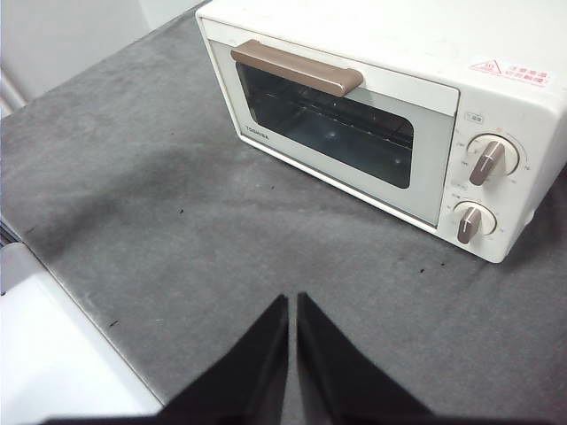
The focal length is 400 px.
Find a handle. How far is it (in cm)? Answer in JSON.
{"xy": [333, 80], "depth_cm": 31.5}
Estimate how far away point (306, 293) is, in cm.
41.6
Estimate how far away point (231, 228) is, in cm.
48.8
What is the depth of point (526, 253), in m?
0.40
